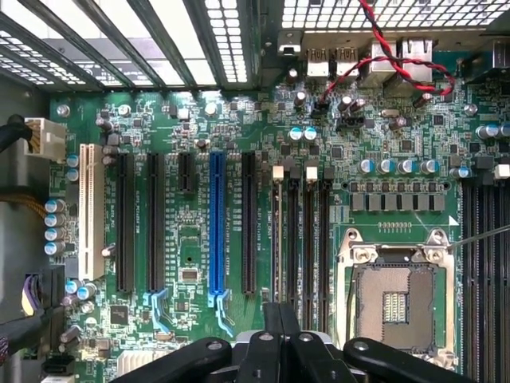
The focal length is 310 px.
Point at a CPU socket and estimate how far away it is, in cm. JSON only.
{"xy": [395, 300], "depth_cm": 20.4}
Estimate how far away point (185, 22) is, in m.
0.132
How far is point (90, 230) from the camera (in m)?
0.196
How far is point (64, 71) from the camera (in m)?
0.180
